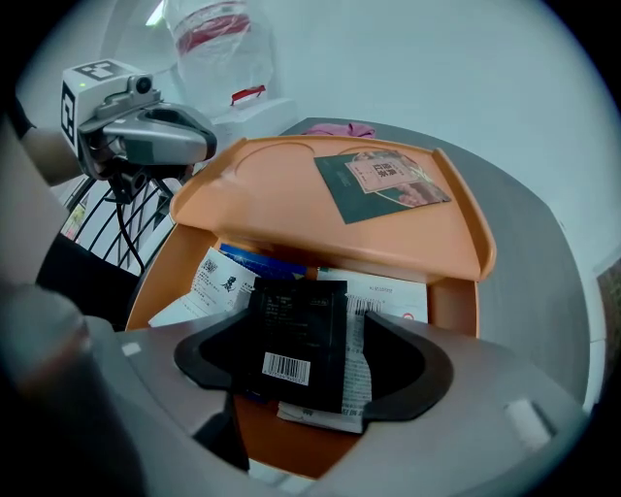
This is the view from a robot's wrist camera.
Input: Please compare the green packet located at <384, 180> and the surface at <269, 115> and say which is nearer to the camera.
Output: the green packet located at <384, 180>
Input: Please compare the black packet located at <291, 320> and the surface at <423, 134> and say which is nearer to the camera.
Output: the black packet located at <291, 320>
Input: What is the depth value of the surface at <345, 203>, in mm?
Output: approx. 88 mm
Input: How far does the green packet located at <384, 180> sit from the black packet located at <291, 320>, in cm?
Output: approx. 12.0 cm
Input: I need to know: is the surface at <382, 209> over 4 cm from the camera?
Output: yes
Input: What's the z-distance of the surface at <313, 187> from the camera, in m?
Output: approx. 0.100 m
